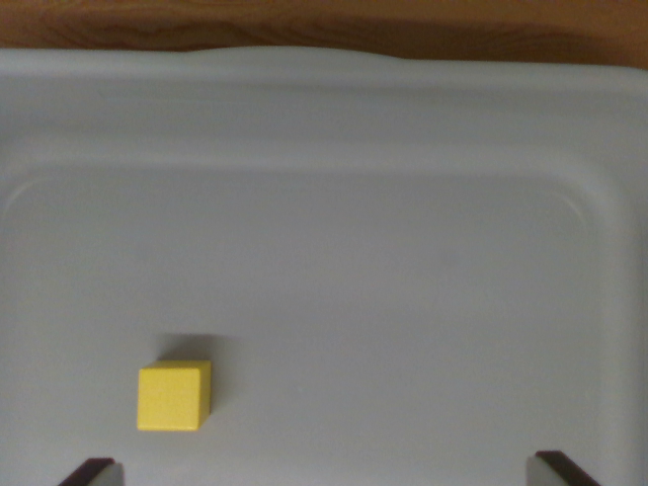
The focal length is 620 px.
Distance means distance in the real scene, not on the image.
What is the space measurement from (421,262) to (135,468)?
27.5cm

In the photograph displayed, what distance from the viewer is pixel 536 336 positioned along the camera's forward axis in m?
0.495

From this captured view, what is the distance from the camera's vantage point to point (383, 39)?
504 mm

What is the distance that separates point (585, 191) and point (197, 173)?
0.310 metres

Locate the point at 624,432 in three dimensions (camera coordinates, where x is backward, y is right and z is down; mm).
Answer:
(-489, 232, 143)

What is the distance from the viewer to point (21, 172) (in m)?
0.490

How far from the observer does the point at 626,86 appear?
423mm

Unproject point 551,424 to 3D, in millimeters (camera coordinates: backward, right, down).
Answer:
(-492, 176, 138)

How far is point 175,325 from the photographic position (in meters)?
0.489

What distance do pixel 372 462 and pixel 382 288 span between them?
13.6cm

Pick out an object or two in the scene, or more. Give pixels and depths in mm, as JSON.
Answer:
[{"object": "yellow cube", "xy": [175, 396], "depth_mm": 438}]

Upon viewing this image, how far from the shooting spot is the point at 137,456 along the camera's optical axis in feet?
1.583

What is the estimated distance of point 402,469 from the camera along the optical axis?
48.7cm

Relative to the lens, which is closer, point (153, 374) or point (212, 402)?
point (153, 374)

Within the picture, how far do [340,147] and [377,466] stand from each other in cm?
25.4

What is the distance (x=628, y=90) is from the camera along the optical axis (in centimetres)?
42.4

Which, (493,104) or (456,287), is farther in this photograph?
(456,287)

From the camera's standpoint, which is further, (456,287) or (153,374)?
(456,287)
